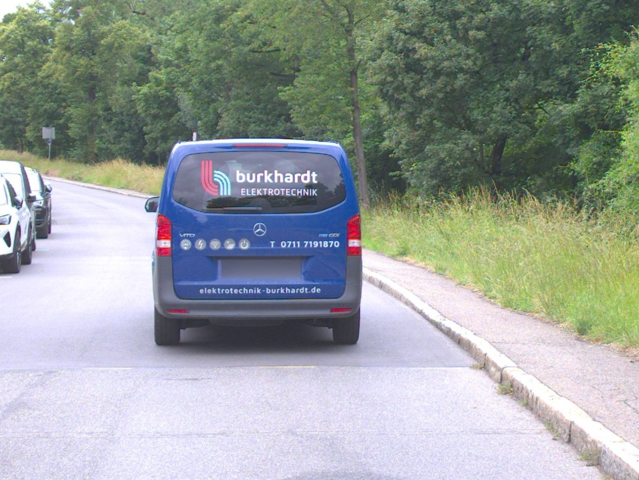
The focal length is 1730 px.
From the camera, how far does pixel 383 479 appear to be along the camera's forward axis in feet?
29.7

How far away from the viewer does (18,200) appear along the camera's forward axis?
94.7 feet

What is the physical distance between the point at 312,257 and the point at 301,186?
596 mm

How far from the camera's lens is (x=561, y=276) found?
18.5 metres

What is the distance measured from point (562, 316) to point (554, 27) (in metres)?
22.5

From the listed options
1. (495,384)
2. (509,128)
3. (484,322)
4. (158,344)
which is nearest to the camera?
(495,384)

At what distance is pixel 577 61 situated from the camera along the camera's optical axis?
3928 cm

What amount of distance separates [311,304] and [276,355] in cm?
58

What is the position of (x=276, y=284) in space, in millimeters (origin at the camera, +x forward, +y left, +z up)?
(14504, 363, -368)

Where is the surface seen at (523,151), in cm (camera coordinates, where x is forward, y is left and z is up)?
(4800, -567, 245)

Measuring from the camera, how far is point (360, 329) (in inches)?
593

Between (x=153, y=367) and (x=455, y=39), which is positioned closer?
(x=153, y=367)

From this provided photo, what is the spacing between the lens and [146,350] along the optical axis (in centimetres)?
1507

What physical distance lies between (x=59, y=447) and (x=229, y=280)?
4.66 metres

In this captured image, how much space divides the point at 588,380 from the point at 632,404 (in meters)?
1.32

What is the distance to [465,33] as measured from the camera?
40.2 m

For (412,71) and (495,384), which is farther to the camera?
(412,71)

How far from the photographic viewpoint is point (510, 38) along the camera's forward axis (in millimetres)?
40378

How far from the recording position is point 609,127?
38191 mm

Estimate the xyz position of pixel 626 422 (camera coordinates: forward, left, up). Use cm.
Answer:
(1033, -184, -108)

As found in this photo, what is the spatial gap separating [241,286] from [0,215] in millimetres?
12406

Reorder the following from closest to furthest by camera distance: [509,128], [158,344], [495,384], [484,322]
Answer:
[495,384]
[158,344]
[484,322]
[509,128]

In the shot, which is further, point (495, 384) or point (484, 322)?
point (484, 322)
